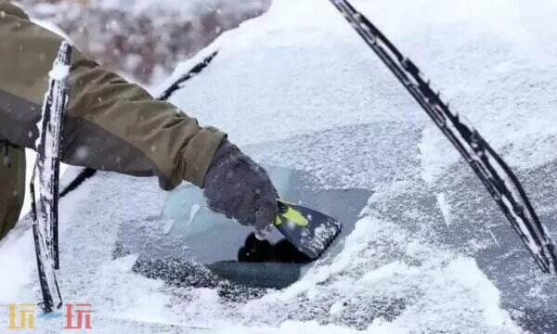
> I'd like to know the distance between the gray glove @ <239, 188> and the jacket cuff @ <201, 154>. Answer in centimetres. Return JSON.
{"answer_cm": 8.1}
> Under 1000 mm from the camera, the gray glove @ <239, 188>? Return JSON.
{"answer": false}
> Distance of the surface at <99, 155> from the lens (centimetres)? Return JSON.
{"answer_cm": 185.0}
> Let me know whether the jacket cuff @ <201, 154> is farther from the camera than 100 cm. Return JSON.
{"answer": true}
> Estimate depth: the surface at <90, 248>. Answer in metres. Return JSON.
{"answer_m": 1.921}
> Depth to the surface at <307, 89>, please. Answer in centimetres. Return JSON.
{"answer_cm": 214.2}
